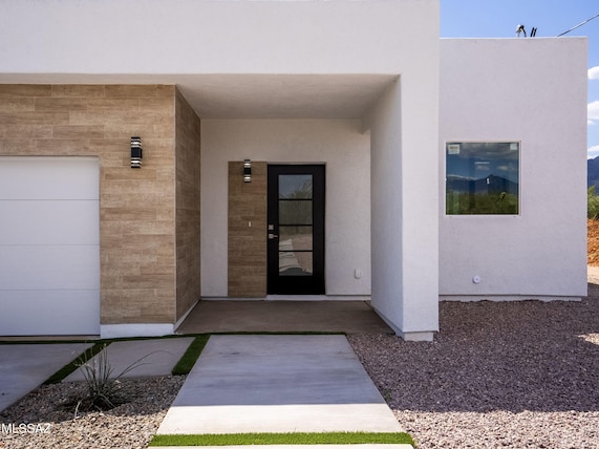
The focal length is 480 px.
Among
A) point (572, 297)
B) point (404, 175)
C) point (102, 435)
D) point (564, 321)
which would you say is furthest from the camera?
point (572, 297)

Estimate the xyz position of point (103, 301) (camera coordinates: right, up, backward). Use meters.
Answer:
(-2.46, -0.97, -5.94)

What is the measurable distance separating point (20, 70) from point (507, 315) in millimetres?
7323

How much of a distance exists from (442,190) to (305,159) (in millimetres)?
2418

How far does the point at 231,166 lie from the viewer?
27.4ft

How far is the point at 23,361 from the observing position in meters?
4.92

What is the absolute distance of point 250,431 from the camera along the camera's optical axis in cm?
325

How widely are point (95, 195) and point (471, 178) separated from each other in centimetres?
606

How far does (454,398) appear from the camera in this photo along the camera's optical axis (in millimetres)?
3919

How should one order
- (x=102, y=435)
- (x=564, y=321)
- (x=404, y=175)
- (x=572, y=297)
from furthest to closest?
(x=572, y=297)
(x=564, y=321)
(x=404, y=175)
(x=102, y=435)

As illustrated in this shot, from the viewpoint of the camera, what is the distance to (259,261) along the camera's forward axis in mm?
8314

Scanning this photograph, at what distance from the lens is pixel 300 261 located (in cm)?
849

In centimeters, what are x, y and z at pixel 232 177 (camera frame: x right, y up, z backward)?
(-118, 82, -834)

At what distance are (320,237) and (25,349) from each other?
4.81 meters

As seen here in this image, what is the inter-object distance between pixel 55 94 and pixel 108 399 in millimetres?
3970

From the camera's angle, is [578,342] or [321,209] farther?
[321,209]

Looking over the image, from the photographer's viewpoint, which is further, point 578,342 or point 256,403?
point 578,342

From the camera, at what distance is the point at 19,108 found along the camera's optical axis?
19.1 ft

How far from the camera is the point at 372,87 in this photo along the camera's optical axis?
6217 millimetres

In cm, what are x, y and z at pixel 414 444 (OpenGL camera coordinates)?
(75, -143, -310)

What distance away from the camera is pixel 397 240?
19.0 feet

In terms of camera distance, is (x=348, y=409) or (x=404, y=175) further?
(x=404, y=175)

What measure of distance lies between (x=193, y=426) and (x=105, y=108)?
421 centimetres
